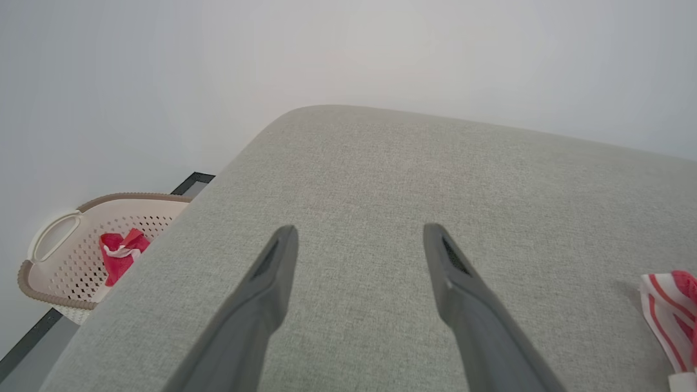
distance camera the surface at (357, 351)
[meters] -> 0.204 m
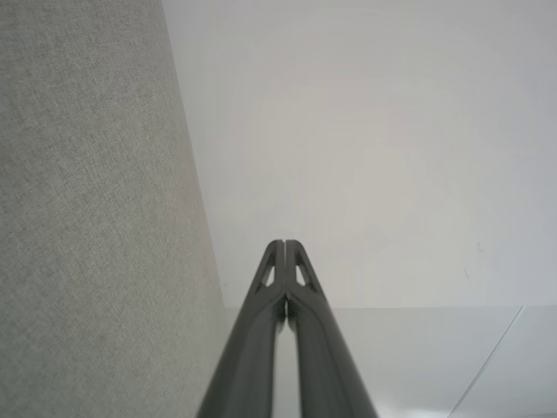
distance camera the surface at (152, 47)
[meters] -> 0.272 m
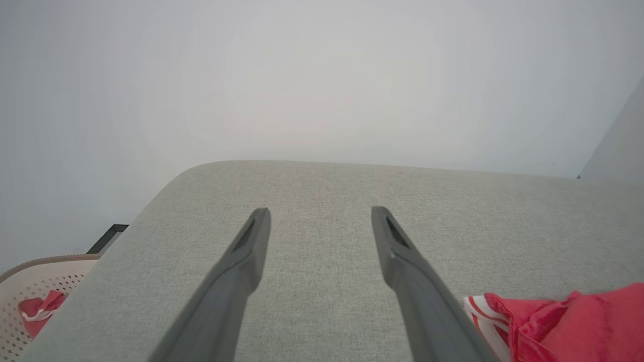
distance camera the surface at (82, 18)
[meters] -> 0.475 m
